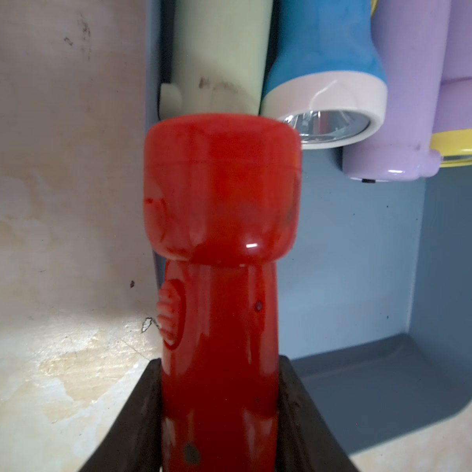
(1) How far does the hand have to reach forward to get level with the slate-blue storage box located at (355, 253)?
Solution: The gripper's remaining advance to be level with the slate-blue storage box located at (355, 253) is 7.4cm.
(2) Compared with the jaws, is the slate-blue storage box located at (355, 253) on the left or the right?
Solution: Aligning the TCP with the slate-blue storage box located at (355, 253) requires a shift to the right.
